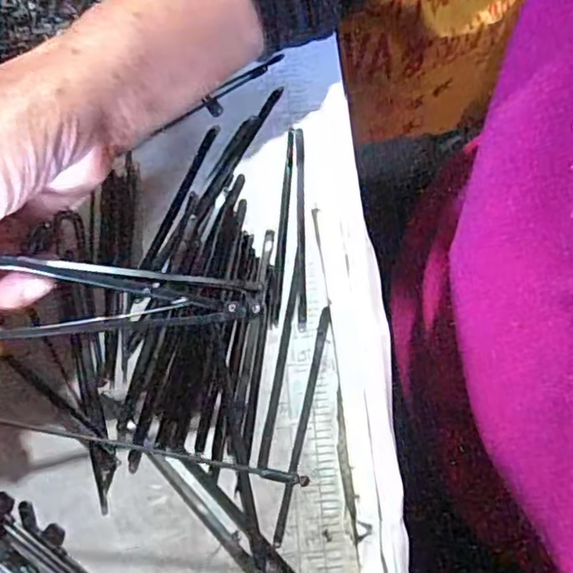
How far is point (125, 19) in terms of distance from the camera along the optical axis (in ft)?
0.732

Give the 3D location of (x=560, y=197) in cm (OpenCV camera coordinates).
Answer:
(11.0, -3.6, 24.5)

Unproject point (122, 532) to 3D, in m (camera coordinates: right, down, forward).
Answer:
(-0.066, 0.099, 0.245)

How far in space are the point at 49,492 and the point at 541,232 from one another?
230 mm

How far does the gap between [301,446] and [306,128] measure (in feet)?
0.505

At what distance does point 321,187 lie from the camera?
29.3 centimetres

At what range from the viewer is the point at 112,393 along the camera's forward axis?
26.2cm

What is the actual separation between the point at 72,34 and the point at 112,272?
8.6 cm

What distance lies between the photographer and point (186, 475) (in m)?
0.253

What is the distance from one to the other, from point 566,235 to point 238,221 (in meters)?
0.142

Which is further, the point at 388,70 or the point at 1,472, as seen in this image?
the point at 388,70

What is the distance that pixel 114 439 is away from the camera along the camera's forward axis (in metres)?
0.255

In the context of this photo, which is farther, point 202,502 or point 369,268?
point 369,268

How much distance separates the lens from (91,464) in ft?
0.830

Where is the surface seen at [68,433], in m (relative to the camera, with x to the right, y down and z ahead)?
(-0.092, 0.062, 0.256)

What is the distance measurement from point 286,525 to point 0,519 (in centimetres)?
11.5

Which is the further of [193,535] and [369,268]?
[369,268]

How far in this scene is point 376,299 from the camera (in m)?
0.279

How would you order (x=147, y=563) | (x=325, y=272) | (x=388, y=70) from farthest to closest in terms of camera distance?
(x=388, y=70) → (x=325, y=272) → (x=147, y=563)

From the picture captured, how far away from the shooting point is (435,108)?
29.41 inches

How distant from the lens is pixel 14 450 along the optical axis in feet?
0.831

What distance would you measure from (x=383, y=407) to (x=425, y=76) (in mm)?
509

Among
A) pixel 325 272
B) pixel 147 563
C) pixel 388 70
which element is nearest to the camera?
pixel 147 563
